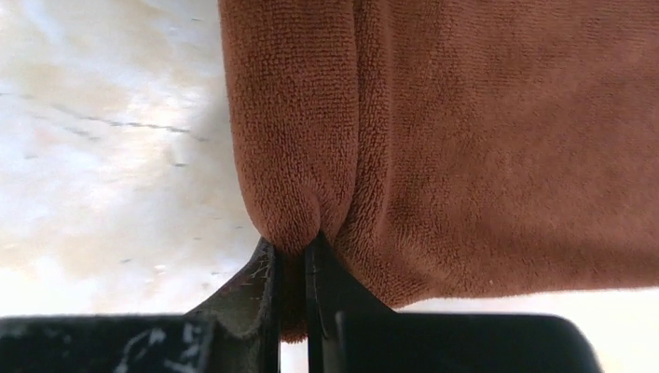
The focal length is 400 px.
Camera distance of the spot at pixel (61, 194)? Roughly is fine.

133mm

What's the depth to the spot at pixel (190, 97)? Roughly is fine.

133mm

Depth reading at the spot at pixel (494, 100)? Roughly is fine.

152mm

The spot at pixel (204, 236) — depth? Roughly is fine.

149mm

Please determine how far apart the spot at pixel (129, 311) and the spot at pixel (42, 230) are. Roughly is fine.

43mm

Depth to the spot at pixel (42, 230), please. Roughly is fine.

136mm

